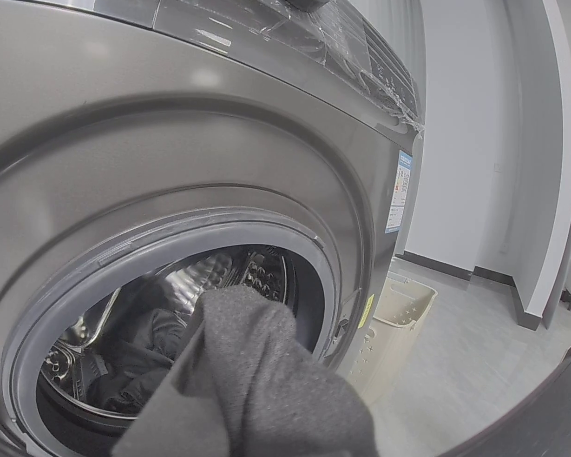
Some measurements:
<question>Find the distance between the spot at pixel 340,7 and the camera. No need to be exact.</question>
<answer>Maybe 16 centimeters.</answer>
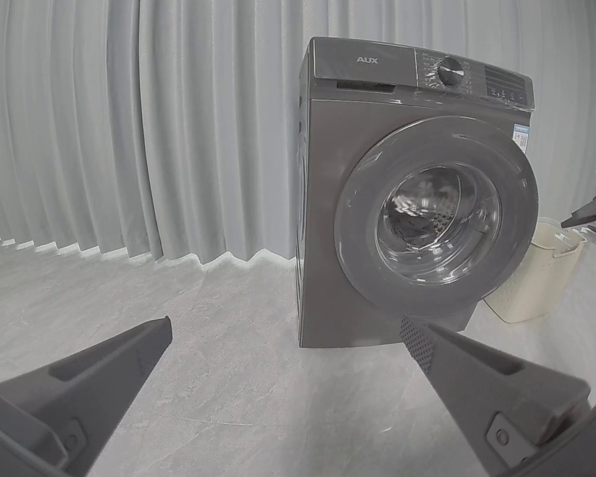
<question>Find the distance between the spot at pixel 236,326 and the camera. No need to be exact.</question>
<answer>Maybe 84 centimeters.</answer>
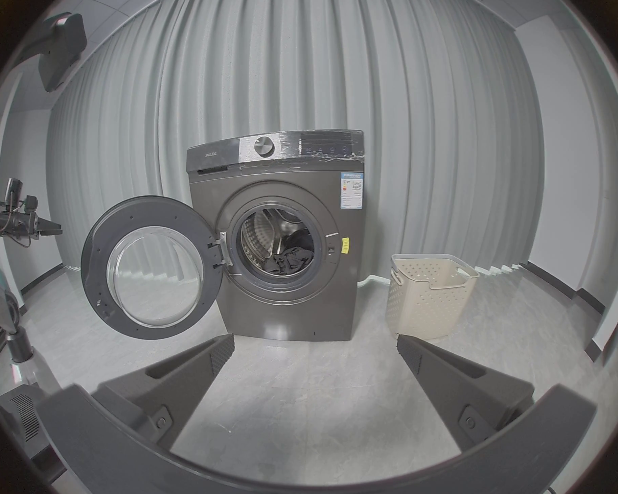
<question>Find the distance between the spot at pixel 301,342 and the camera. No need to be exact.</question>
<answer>Maybe 75 centimeters.</answer>
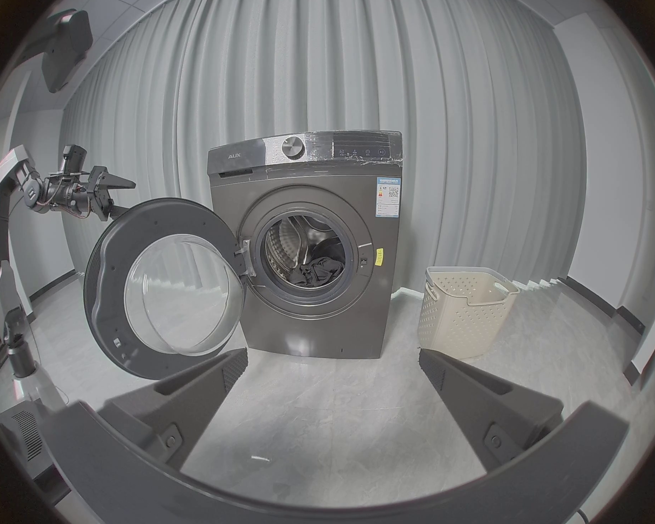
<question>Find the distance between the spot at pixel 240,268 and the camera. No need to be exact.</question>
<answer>Maybe 56 centimeters.</answer>
